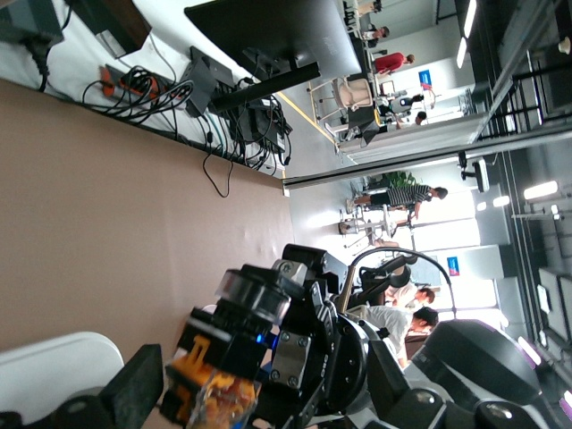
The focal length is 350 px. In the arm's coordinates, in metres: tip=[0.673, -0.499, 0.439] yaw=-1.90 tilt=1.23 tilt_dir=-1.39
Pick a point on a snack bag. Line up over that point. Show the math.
Snack bag: at (214, 380)
Spot straight below the gripper: (250, 349)
Error right in the image ≈ -0.016 m
Error up in the image ≈ -0.013 m
Image right, in the arm's axes = (cos(yaw), sin(yaw)) = (cos(-1.90), sin(-1.90)) = (-0.323, -0.946)
Image up, in the arm's axes = (-sin(yaw), cos(yaw)) = (0.946, -0.323)
Move = error right · image right + error up · image up = -0.016 · (-0.323, -0.946) + (-0.013) · (0.946, -0.323) = (-0.007, 0.019) m
Target = tip + move = (0.673, -0.499) + (-0.007, 0.019) = (0.666, -0.480) m
Distance to move = √((-0.007)² + 0.019²) = 0.02025 m
Already lined up (within 0.02 m)? 0.02025 ≥ 0.02, so no
